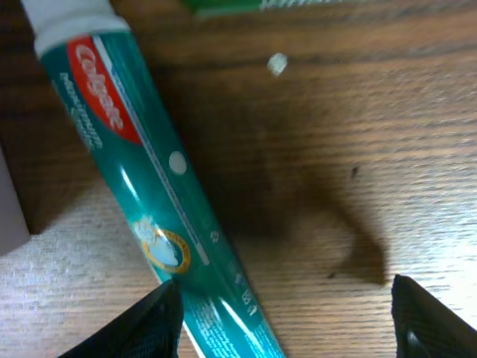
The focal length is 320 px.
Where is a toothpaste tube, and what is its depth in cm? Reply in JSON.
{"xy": [86, 50], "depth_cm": 7.3}
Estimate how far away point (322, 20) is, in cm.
8.6
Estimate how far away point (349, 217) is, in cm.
10.0
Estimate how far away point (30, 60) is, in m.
0.096
